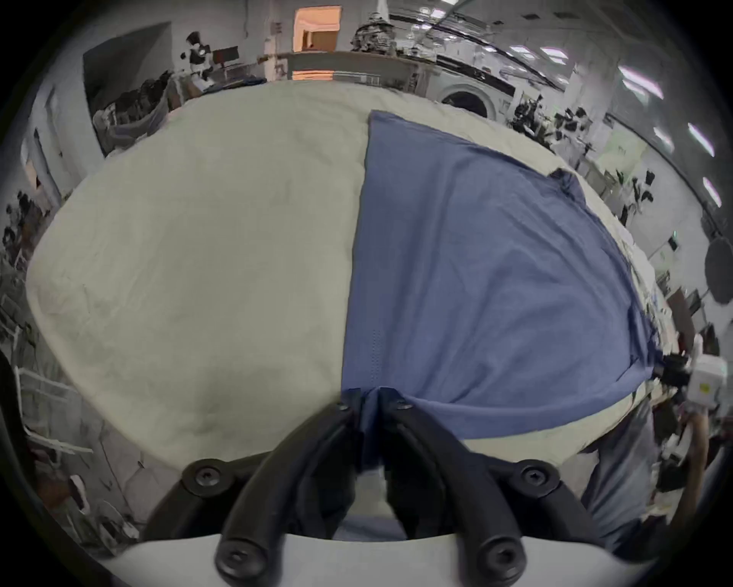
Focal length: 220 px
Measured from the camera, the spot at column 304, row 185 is 18.2 centimeters away.
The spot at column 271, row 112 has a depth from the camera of 27.6 centimeters.
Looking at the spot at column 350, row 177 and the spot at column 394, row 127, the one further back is the spot at column 394, row 127.
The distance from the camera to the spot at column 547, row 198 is 28.5 centimeters.
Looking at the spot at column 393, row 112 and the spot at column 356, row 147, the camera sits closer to the spot at column 356, row 147.
